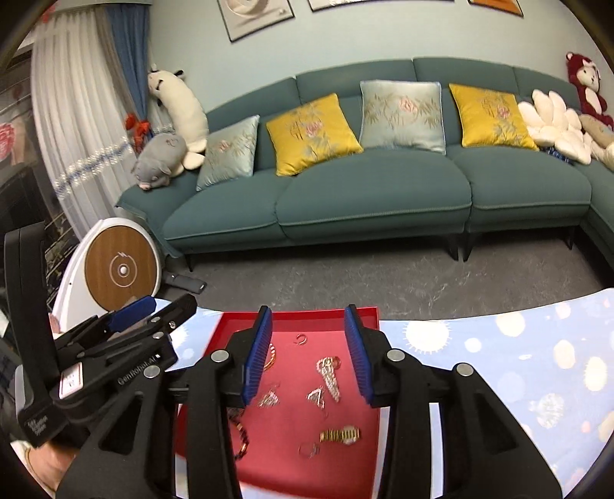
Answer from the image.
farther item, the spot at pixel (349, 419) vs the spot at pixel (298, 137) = spot at pixel (298, 137)
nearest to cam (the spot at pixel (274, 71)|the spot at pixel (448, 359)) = spot at pixel (448, 359)
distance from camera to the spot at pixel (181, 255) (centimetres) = 122.9
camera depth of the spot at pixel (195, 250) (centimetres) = 112.7
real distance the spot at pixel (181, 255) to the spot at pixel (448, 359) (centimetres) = 134.7
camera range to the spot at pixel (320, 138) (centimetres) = 101.3
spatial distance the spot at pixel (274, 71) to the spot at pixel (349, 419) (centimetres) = 168.0
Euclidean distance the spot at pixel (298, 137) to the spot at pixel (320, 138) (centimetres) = 10.9
